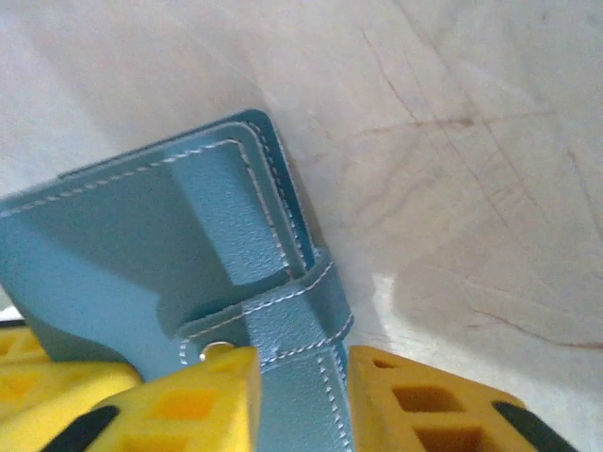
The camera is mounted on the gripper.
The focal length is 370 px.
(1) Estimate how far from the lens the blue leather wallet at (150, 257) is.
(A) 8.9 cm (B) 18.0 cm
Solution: A
